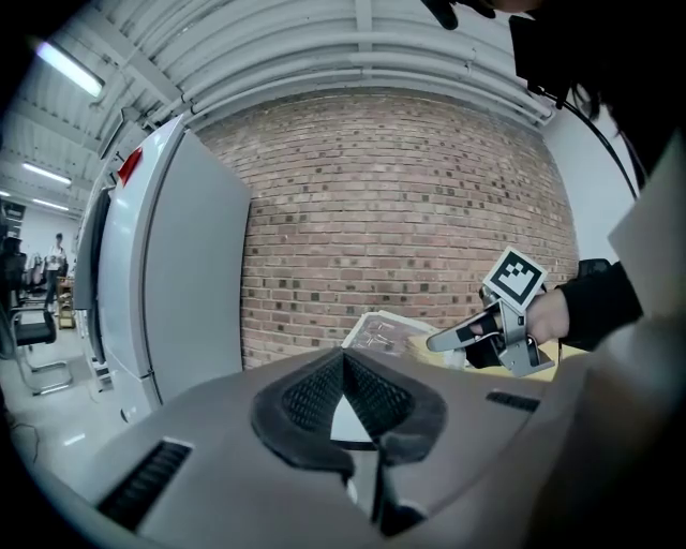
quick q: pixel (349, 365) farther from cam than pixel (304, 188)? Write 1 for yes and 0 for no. 0
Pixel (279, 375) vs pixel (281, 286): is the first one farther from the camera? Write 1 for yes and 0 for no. 0
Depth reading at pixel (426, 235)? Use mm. approx. 755 mm
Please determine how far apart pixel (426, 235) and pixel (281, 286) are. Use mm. approx. 791 mm
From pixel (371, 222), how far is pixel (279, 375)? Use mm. approx. 799 mm
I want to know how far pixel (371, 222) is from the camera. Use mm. approx. 787 mm
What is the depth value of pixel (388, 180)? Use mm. approx. 792 mm
